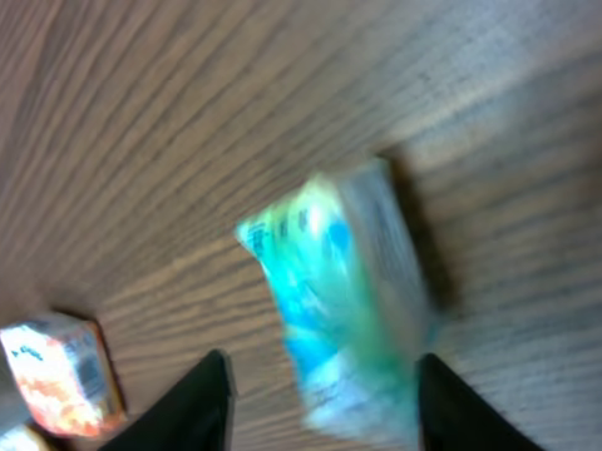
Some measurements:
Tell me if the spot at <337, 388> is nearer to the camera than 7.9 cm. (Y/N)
N.
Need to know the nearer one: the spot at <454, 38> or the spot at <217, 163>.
Going with the spot at <454, 38>.
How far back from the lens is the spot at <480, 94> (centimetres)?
Its depth is about 10.7 cm.
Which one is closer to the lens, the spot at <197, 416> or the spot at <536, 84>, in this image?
The spot at <197, 416> is the nearer one.
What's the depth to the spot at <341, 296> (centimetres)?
About 10.0 cm from the camera.
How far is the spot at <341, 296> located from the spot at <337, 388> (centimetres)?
It comes to 2.4 cm.
